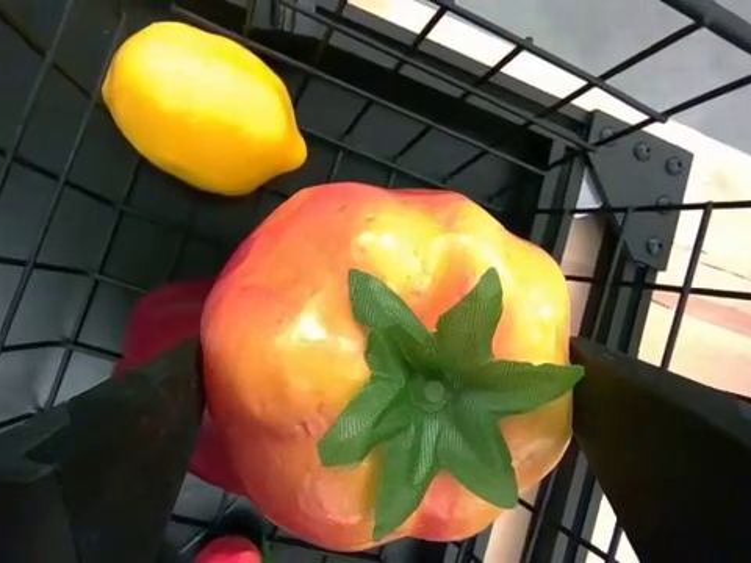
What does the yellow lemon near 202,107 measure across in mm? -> 70 millimeters.
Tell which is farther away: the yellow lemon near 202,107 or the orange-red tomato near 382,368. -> The yellow lemon.
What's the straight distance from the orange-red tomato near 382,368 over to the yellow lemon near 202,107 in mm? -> 119 millimeters.
